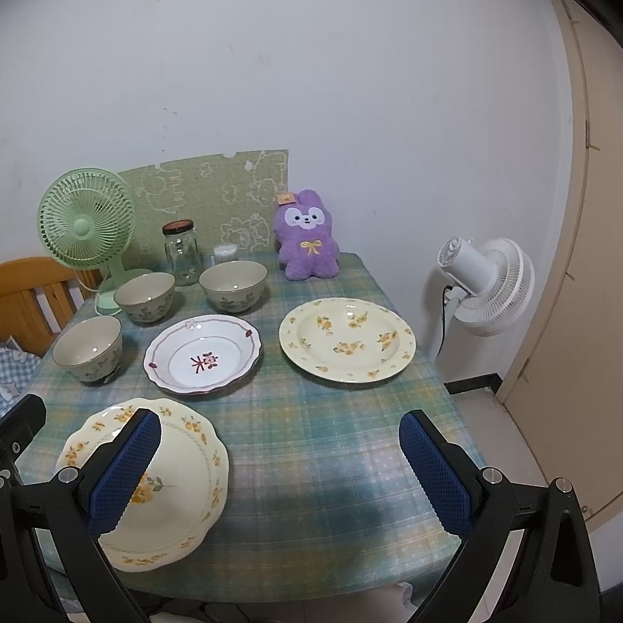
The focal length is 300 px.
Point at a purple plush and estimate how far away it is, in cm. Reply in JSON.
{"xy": [309, 249], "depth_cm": 61.9}
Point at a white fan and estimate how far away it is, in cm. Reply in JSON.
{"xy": [492, 275], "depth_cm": 60.9}
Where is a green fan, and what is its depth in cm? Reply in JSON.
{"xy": [85, 217], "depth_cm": 43.3}
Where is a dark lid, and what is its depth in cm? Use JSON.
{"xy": [184, 225], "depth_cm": 58.5}
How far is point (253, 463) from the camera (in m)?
0.303
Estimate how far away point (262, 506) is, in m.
0.261
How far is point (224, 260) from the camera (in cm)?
62.6
